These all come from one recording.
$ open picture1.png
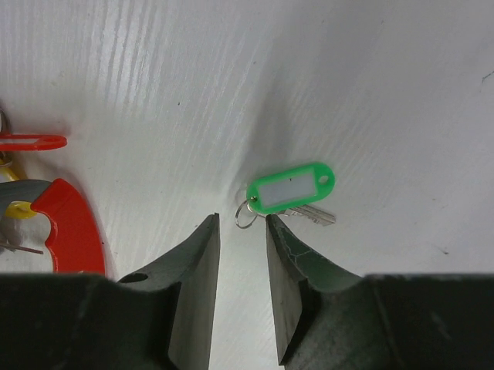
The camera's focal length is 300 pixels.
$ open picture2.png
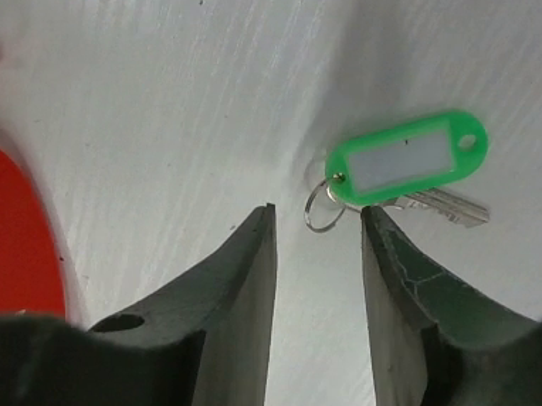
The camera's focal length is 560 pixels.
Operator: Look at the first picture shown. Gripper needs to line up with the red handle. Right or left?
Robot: Left
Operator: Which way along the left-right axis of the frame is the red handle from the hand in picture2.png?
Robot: Left
